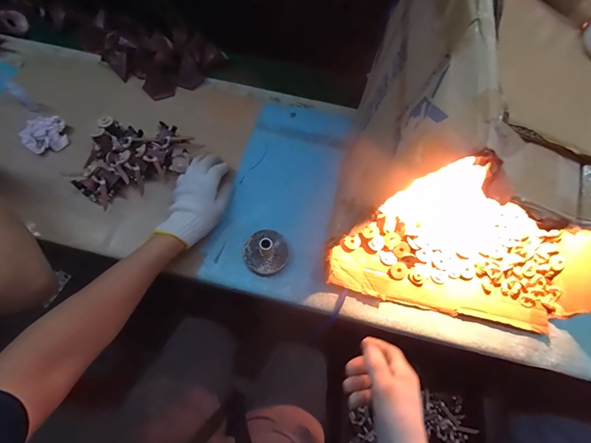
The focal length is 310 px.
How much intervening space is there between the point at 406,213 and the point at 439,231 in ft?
0.215

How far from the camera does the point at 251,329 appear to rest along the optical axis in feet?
2.325

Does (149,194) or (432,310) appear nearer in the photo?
(432,310)

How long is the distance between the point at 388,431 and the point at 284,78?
84.2 cm

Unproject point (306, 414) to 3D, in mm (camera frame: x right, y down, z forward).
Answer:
(20, 361, 580)

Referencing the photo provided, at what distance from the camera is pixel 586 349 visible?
1.627 feet

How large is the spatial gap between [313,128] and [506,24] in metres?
0.440

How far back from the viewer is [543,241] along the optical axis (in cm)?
52.6

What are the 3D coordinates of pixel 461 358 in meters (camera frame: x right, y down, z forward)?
(0.389, 0.320, 0.729)

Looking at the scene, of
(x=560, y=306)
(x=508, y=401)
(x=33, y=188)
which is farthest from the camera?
(x=508, y=401)

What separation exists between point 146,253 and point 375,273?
365mm

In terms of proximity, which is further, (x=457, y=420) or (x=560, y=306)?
(x=457, y=420)

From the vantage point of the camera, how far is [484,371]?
0.708 metres

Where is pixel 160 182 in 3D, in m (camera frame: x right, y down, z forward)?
(-0.258, -0.075, 0.593)

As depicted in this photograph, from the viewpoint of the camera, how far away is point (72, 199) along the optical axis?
56.4cm

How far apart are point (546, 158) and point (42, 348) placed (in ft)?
1.753

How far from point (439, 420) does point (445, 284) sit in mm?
377

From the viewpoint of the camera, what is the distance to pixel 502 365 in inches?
27.37

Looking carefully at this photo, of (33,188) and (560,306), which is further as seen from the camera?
(33,188)

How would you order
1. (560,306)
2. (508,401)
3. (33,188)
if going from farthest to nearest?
(508,401) > (33,188) > (560,306)

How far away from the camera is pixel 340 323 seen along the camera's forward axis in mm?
726

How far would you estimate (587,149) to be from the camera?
265 mm

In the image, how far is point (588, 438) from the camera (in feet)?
1.892
